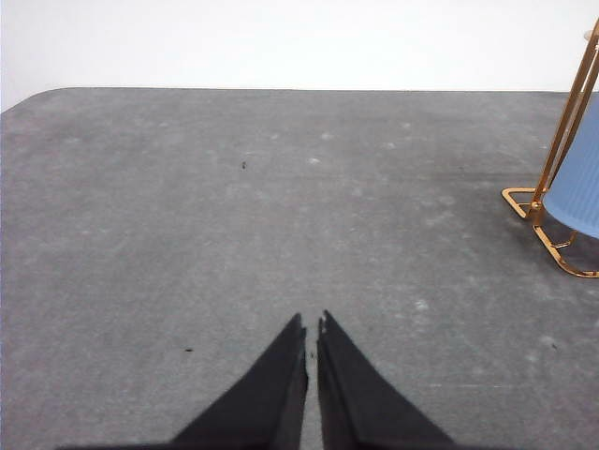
The photo places the spot at (305, 435) at a depth of 20.9 centimetres.
The photo places the spot at (350, 325) at a depth of 26.9 centimetres.
The photo places the spot at (233, 108) at a depth of 61.0 centimetres.
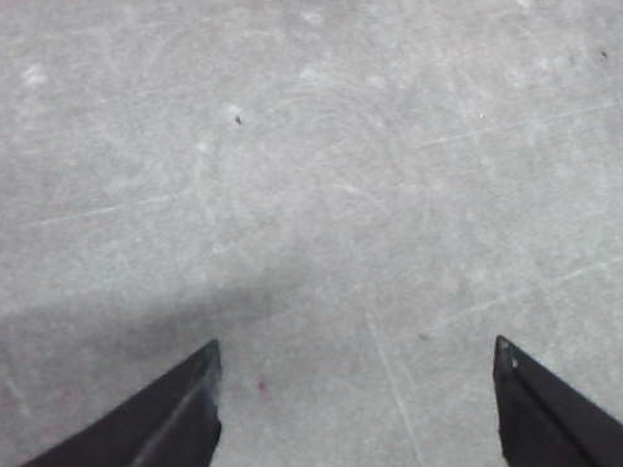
The photo places the spot at (208, 142) at a depth of 24.9 centimetres.
The photo places the spot at (178, 449) at a depth of 10.1 centimetres.
The photo places the spot at (521, 69) at a depth of 30.1 centimetres.
